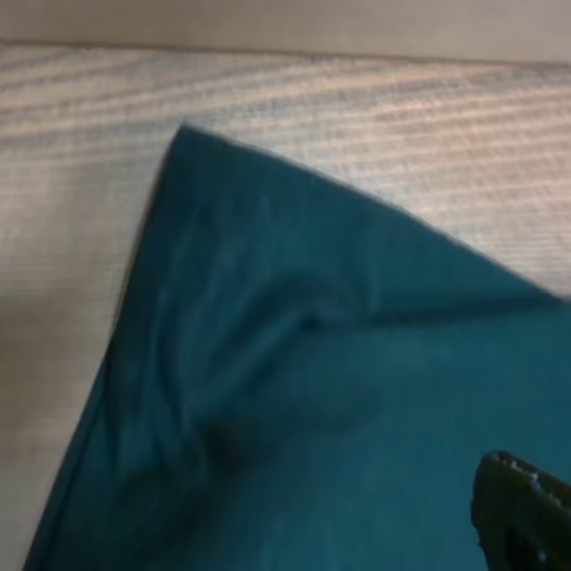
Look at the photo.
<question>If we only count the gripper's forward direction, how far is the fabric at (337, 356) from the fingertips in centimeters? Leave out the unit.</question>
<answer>11.5</answer>
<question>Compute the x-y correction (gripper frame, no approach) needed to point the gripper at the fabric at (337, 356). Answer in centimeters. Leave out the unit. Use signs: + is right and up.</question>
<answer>[+4.6, -5.2]</answer>
